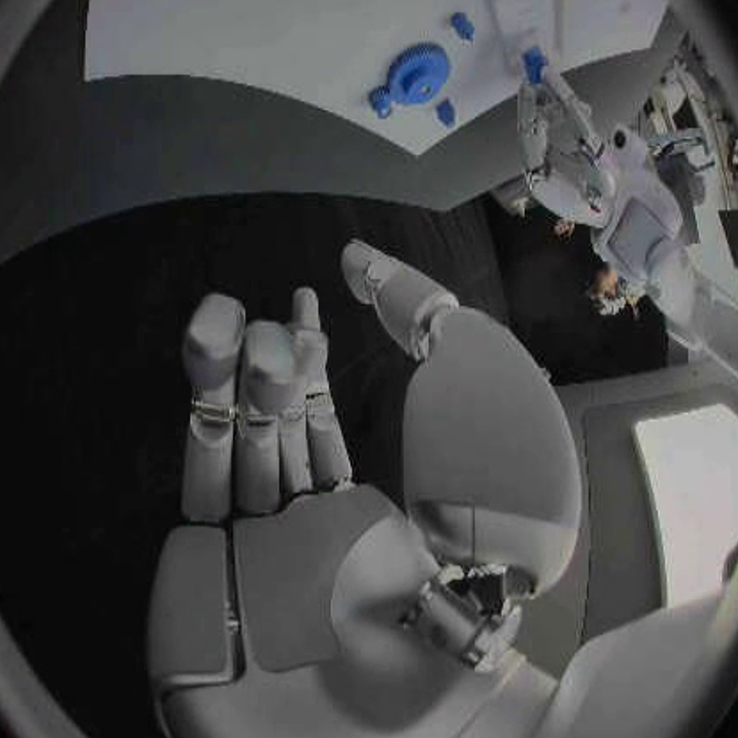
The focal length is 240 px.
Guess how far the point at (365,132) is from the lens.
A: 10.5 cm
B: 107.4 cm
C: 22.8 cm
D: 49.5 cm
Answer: C
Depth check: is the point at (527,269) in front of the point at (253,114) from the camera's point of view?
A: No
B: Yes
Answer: A
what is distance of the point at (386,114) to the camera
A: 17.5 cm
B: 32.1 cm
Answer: A
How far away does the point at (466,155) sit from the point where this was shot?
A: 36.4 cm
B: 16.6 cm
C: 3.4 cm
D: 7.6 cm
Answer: A
